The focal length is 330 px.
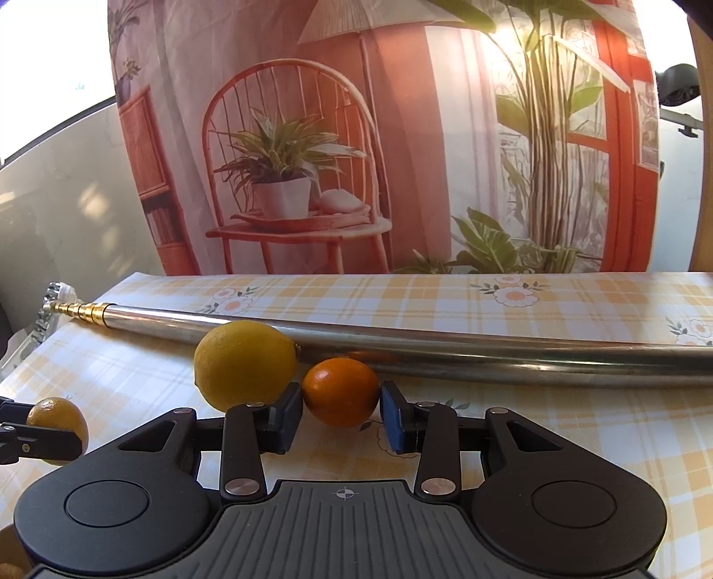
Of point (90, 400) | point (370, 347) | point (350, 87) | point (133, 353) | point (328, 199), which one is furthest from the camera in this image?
point (328, 199)

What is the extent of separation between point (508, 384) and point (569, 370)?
0.037 m

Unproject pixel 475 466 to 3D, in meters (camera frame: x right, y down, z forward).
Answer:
(0.058, 0.068, 0.127)

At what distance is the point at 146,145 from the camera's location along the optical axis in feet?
2.289

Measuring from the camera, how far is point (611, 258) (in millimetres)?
420

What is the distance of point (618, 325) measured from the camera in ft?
0.632

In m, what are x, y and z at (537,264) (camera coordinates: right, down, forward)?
(0.333, -0.080, 0.495)

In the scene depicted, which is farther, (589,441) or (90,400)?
(90,400)

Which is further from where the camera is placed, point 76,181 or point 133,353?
point 76,181

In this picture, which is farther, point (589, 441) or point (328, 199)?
point (328, 199)

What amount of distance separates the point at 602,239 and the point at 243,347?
55.3 cm

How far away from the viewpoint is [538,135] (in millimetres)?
393

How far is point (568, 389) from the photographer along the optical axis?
159mm

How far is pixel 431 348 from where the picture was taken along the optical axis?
0.594 feet

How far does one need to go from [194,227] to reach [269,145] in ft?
1.077

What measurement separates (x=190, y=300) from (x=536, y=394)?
35.5 cm

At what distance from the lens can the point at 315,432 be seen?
17.6 cm

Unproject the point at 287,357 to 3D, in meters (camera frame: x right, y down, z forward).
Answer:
(-0.031, 0.026, 0.188)

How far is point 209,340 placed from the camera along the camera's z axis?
0.601 ft

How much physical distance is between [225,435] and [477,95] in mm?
544

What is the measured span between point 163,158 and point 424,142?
2.097 feet

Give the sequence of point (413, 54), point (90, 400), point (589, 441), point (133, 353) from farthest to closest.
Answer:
point (413, 54) → point (133, 353) → point (90, 400) → point (589, 441)

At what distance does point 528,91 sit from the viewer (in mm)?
362
